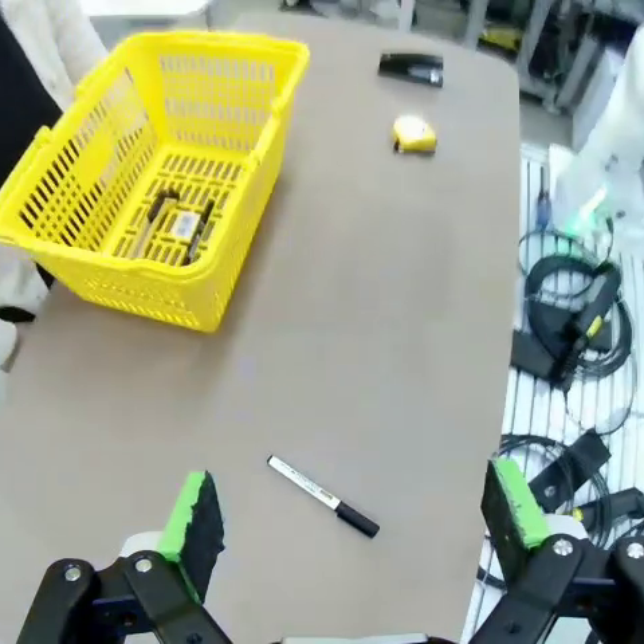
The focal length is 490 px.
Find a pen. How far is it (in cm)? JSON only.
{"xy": [346, 513], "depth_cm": 47.4}
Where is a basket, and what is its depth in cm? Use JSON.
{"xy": [136, 200], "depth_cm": 62.8}
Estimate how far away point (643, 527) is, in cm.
58.2
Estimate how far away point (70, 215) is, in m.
0.505
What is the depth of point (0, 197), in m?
0.396
